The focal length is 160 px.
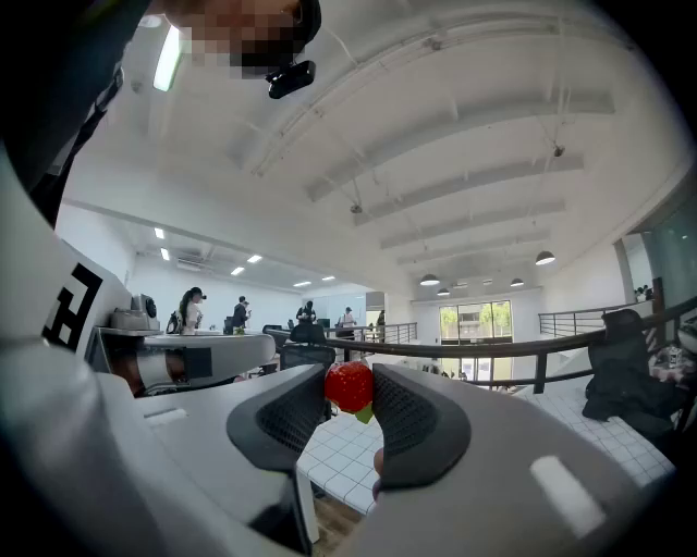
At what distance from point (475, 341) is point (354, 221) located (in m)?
5.956

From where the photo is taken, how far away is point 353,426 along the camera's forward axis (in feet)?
1.770

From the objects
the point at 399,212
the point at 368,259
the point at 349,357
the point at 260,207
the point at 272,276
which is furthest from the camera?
the point at 272,276

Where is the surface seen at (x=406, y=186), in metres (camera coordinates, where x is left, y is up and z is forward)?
(-1.144, 1.892, 2.904)

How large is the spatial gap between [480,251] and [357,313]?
4.733m

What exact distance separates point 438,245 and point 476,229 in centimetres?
130.5

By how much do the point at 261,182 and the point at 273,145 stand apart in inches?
31.67

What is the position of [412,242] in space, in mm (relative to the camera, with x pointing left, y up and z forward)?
(-1865, 1174, 4617)

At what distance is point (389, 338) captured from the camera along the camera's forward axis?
5.610 m

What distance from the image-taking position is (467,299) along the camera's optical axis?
17.590ft

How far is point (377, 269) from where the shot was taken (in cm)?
500.1

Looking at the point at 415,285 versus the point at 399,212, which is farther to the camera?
the point at 415,285

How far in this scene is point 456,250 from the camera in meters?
4.772

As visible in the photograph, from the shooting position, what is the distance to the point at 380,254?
5270 millimetres

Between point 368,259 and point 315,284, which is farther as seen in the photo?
point 315,284

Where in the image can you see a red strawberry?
[350, 384]

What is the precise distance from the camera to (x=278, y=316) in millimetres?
6170

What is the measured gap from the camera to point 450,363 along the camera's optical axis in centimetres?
566.1
